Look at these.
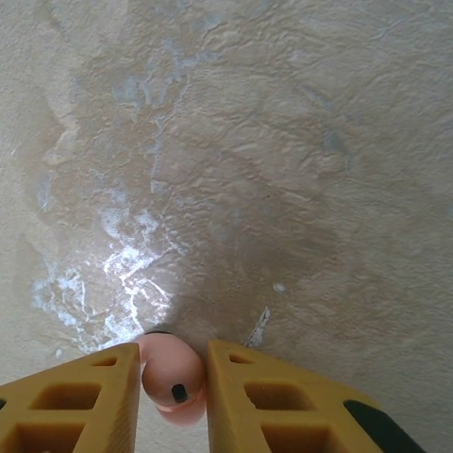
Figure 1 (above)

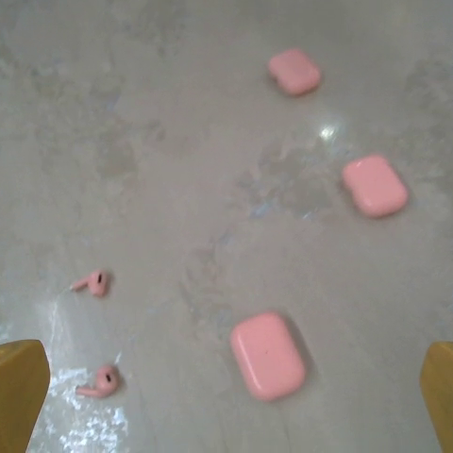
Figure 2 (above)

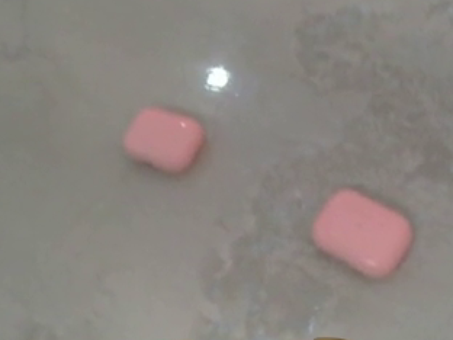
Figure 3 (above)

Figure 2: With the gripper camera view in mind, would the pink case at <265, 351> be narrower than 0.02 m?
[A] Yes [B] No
[B]
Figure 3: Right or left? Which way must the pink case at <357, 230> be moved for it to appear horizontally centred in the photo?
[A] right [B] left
[B]
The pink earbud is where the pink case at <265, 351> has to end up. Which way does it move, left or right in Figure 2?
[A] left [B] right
[A]
